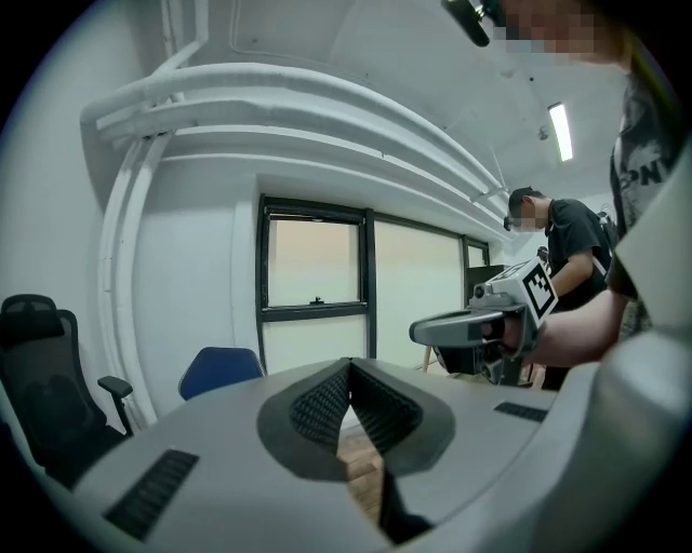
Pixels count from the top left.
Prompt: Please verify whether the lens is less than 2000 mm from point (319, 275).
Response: yep

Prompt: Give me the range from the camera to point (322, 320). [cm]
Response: Point (322, 320) sits about 132 cm away.

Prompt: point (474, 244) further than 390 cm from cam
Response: nope

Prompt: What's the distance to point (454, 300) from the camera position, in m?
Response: Roughly 2.01 m.

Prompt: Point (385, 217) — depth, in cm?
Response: Point (385, 217) sits about 156 cm away.

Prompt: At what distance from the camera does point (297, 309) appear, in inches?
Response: Approximately 48 in.

